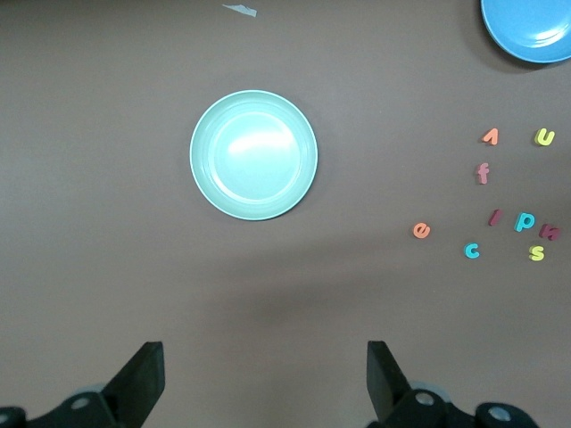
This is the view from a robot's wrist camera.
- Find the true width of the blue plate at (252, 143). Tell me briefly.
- Just about 19.6 cm.
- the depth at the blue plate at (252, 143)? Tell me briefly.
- Approximately 54.3 cm.
